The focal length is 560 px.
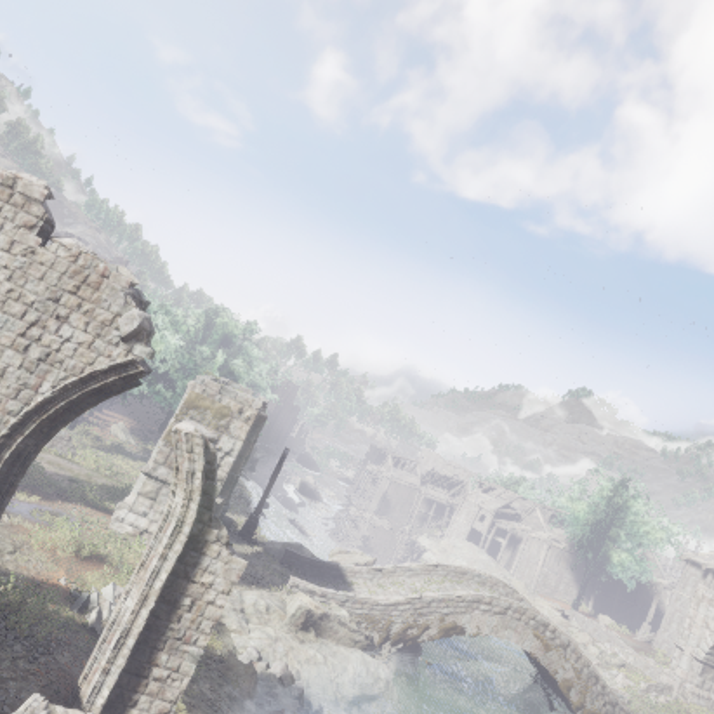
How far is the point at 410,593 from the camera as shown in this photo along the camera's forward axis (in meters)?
25.8

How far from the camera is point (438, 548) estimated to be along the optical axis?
58.0m

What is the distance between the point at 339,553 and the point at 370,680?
15732mm

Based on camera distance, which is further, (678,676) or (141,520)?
(678,676)

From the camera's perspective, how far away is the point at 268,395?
52.3 metres

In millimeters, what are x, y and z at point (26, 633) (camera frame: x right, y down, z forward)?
(-6491, 5495, 11939)

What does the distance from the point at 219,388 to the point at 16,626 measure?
10.3m

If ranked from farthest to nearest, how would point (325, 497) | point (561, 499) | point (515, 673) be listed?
point (325, 497)
point (561, 499)
point (515, 673)

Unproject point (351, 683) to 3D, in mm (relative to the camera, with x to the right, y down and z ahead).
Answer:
(-58, 11325, 19805)

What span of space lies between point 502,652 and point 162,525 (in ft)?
115

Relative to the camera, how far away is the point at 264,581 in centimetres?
2334

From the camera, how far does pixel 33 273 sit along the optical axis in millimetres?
10370

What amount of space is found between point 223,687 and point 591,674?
1827 cm

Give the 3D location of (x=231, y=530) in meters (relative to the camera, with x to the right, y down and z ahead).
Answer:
(-6.17, 8.82, 29.32)

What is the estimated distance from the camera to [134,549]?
58.6 ft

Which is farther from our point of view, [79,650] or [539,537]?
[539,537]

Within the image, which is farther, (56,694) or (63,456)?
(63,456)

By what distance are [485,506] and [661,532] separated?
998 inches

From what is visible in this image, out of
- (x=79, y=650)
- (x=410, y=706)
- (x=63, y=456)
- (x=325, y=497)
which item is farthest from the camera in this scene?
(x=325, y=497)

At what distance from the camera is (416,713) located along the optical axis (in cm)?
2198

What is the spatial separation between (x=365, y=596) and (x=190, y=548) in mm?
14788

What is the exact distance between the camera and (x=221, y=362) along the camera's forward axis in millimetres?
38152

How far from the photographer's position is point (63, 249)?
34.3ft
